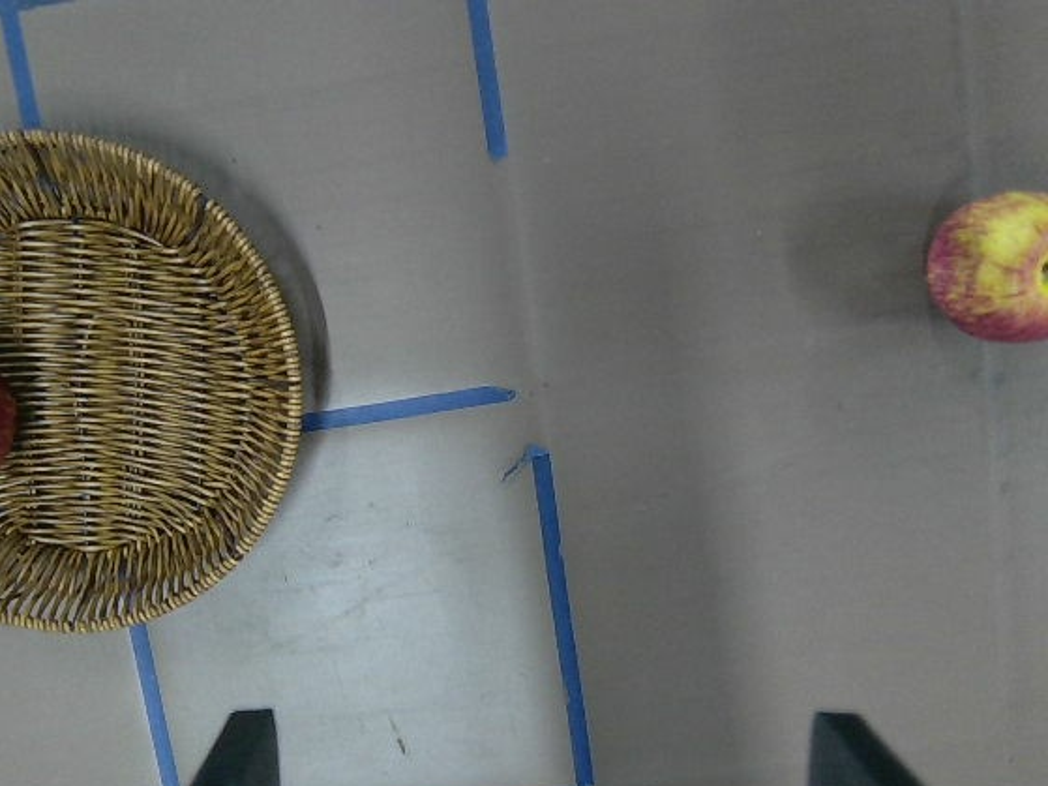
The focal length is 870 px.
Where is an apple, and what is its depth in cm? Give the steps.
Position in the image: (987, 257)
Endpoints: (987, 197), (987, 338)
Span in the image = 338 − 197 = 141 px
Actual span ≈ 6.4 cm
Depth = focal length × actual span ÷ span in the image = 870 × 6.4 ÷ 141 = 39.5 cm
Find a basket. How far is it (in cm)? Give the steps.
Position in the image: (55, 254)
Endpoints: (74, 136), (74, 631)
Span in the image = 631 − 136 = 495 px
Actual span ≈ 23.9 cm
Depth = focal length × actual span ÷ span in the image = 870 × 23.9 ÷ 495 = 42.0 cm
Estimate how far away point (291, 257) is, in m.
0.45
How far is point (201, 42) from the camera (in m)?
0.43
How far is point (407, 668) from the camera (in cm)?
47.9
